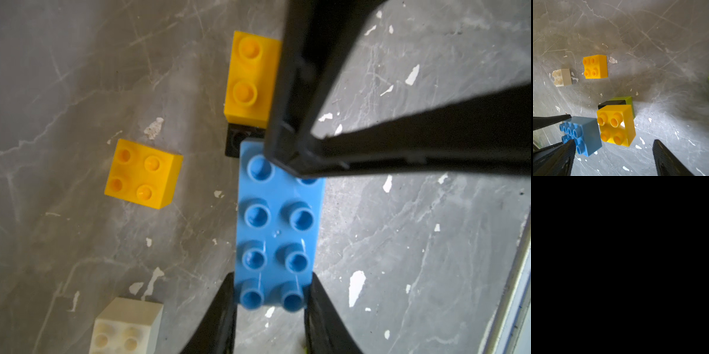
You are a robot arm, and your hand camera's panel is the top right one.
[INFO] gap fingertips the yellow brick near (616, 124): 0.021 meters
